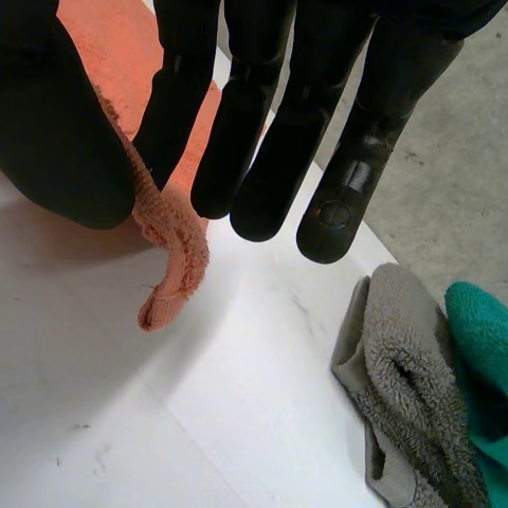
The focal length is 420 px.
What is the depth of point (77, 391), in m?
0.14
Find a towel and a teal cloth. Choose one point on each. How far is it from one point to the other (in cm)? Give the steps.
Towel: at (392, 360), depth ≈ 23.6 cm
Teal cloth: at (497, 346), depth ≈ 21.6 cm
Offset in the image plane ≈ 4.8 cm
Depth offset = 23.6 - 21.6 = 2.0 cm
Distance = √(offset in the image plane² + depth offset²) = √(4.8² + 2.0²) = 5.2 cm
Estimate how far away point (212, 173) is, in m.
0.14
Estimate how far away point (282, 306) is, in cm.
27.8
